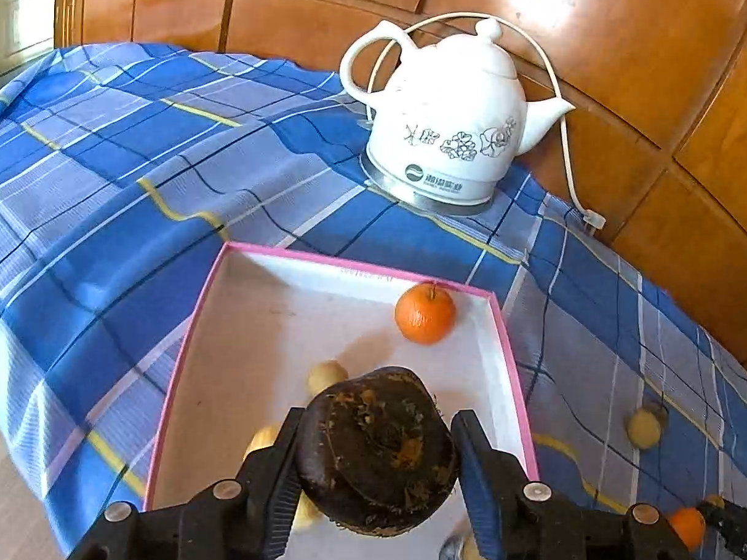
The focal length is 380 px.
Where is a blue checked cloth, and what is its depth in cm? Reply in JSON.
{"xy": [87, 199], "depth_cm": 25.0}
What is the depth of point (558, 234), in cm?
41.0
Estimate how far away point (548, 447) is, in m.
0.212
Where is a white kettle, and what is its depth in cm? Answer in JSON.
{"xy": [453, 121], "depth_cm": 29.5}
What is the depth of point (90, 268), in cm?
20.6
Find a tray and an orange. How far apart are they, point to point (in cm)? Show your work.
Tray: pixel (272, 313), depth ~ 23.2 cm
Orange: pixel (426, 310), depth ~ 23.0 cm
Difference in the image plane ~ 9.6 cm
Depth difference = 23.2 - 23.0 = 0.2 cm
Total distance = sqrt(difference in the image plane**2 + depth difference**2) = sqrt(9.6**2 + 0.2**2) = 9.6 cm
